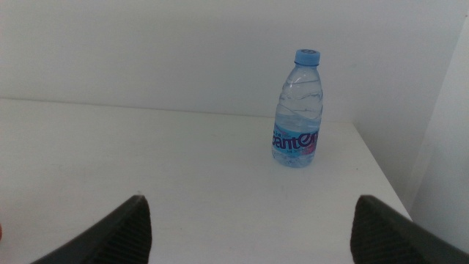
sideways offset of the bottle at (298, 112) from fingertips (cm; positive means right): 8
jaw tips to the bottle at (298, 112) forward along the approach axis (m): 0.33
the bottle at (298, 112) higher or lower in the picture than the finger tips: higher
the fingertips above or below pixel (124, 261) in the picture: above
